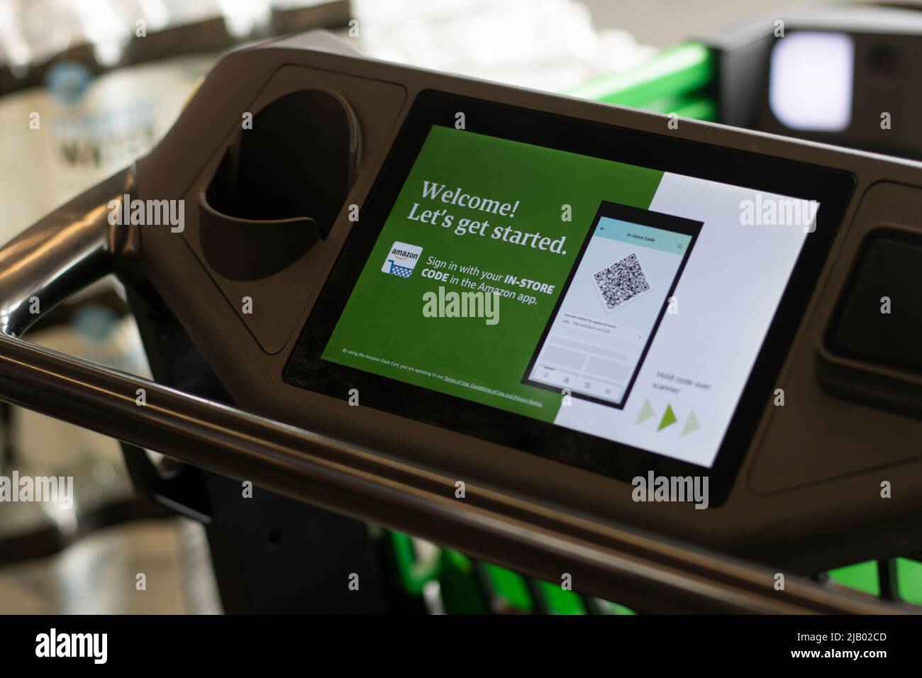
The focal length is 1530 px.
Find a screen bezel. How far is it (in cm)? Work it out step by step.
Position in the image: (606, 149)
Opposite edges: (310, 315), (827, 251)
Size in pixels = √((827 - 310)² + (315 - 251)²) = 521 px
True size ≈ 22.7 cm
Distance from the camera = focal length · true size / size in pixels = 1530 · 22.7 / 521 = 66.7 cm
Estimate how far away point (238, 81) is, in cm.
78.2
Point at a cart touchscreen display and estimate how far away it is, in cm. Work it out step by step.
Position in the image: (566, 289)
Opposite edges: (334, 281), (802, 300)
Size in pixels = √((802 - 334)² + (300 - 281)²) = 468 px
True size ≈ 20.3 cm
Distance from the camera = focal length · true size / size in pixels = 1530 · 20.3 / 468 = 66.4 cm
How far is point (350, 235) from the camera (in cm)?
71.6
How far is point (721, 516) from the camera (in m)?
0.615
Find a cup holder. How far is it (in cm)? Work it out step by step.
Position in the image: (279, 186)
Opposite edges: (220, 272), (340, 97)
Size in pixels = √((340 - 220)² + (272 - 97)²) = 212 px
True size ≈ 10.3 cm
Distance from the camera = focal length · true size / size in pixels = 1530 · 10.3 / 212 = 74.3 cm
